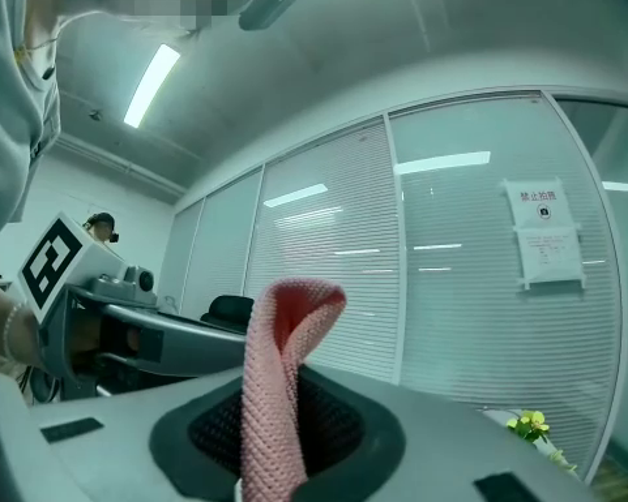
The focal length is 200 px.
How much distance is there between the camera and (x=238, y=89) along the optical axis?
175.5cm

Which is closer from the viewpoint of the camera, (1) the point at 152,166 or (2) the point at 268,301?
(2) the point at 268,301

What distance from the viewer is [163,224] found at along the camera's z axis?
251.6cm

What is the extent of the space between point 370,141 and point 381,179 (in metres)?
0.311

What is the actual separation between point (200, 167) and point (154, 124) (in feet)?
2.928

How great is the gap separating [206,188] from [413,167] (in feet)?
7.237

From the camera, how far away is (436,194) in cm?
89.1

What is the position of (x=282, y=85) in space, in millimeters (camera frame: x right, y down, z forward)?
(-282, -1799, 1779)

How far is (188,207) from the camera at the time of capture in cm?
234.7

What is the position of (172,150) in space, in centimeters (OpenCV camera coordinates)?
(-197.2, -149.5, 224.9)

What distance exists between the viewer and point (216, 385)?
67 mm

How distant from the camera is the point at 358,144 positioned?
1.202 meters

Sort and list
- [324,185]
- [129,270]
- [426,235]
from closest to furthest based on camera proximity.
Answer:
[129,270] < [426,235] < [324,185]

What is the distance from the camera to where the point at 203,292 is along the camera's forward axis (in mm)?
1624

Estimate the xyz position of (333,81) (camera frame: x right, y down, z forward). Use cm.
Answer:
(22.5, -156.6, 153.8)

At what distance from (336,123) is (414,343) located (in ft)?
4.877

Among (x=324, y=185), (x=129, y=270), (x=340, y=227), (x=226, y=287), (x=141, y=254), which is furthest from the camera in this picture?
(x=141, y=254)

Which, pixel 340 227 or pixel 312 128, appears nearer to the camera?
pixel 340 227

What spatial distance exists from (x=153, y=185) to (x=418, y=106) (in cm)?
346.6

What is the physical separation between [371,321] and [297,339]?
880mm

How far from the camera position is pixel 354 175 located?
115.4cm

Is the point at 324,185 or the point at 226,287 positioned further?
the point at 226,287

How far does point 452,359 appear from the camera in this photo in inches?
26.29
